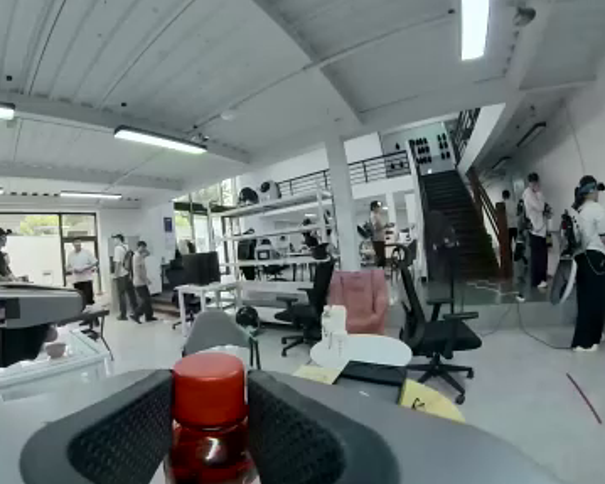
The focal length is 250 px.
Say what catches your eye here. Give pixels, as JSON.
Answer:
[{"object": "red cap", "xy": [209, 392]}]

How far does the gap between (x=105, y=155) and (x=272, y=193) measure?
2.68 meters

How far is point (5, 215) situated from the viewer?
270.7cm

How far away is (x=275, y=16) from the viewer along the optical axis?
1.51 meters

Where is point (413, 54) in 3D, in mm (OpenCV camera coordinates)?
(1191, -1755, 2241)

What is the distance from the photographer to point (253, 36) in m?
1.71

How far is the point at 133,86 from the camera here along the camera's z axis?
182.3 cm

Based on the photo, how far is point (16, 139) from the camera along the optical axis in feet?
5.46

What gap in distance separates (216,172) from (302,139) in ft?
5.95

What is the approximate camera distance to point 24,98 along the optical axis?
120.4 centimetres

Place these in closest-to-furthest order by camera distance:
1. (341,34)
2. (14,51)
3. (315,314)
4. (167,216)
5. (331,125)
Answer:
(14,51) < (341,34) < (315,314) < (331,125) < (167,216)

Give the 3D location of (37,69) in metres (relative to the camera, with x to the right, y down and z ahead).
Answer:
(-1.957, -1.483, 1.074)

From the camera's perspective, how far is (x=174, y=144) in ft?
8.35

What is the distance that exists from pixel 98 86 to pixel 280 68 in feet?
5.70

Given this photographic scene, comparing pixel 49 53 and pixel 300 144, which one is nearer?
pixel 49 53

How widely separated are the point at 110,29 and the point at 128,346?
3.75 metres

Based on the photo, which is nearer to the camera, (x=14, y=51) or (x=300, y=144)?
(x=14, y=51)

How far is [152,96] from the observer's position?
81.97 inches
